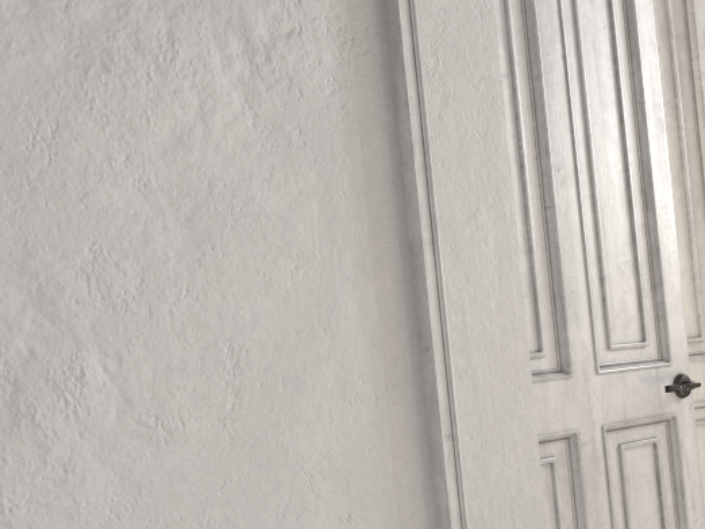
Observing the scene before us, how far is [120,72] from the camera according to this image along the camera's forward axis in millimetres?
2705

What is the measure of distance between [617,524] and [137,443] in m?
1.65

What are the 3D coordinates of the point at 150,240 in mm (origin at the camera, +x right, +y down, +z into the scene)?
(-437, -49, 2691)

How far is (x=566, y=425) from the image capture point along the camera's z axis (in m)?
3.46

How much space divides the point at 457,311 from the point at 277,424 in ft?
2.15

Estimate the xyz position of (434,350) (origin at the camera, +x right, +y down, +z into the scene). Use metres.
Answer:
(0.21, 0.22, 3.08)

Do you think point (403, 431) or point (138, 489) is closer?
point (138, 489)

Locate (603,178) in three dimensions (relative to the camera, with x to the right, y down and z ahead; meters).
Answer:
(0.79, -0.27, 3.74)

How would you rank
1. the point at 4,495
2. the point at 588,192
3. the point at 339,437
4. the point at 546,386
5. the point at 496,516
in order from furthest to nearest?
1. the point at 588,192
2. the point at 546,386
3. the point at 496,516
4. the point at 339,437
5. the point at 4,495

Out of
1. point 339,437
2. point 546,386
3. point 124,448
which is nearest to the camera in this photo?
point 124,448

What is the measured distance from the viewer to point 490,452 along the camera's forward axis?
3.23 meters

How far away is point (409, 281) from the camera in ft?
10.3

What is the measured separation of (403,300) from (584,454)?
0.82 m

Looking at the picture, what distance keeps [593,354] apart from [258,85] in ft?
4.40

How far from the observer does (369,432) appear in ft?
9.80

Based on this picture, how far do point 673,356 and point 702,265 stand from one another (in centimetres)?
72

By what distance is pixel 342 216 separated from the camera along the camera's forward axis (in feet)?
9.92

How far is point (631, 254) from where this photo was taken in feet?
12.4

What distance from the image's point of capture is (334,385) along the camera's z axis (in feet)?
9.64

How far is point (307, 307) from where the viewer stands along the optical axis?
292 centimetres

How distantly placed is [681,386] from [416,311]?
42.0 inches

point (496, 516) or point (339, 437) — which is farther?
point (496, 516)

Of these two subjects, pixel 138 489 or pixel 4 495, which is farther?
pixel 138 489
